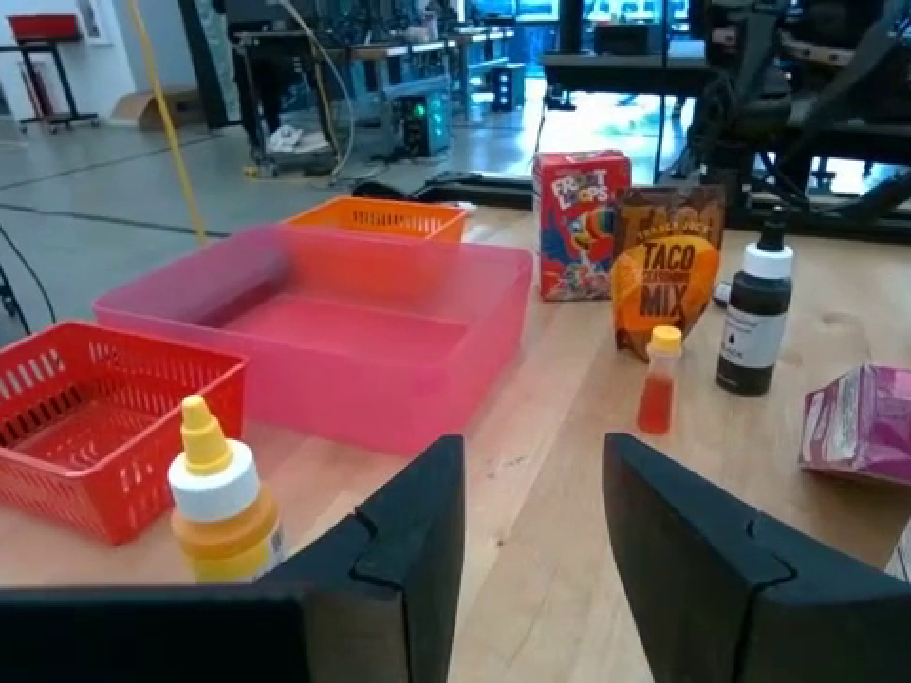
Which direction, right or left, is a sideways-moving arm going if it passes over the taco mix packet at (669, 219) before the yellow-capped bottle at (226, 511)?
Left.
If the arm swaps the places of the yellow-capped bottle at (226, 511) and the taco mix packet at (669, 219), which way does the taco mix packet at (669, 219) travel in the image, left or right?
Left.
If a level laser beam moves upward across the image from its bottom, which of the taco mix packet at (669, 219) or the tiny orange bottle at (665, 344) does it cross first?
The tiny orange bottle.
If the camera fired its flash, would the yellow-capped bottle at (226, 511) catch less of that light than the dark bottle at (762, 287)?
No.
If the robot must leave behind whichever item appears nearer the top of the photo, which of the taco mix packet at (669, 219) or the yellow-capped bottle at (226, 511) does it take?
The yellow-capped bottle.
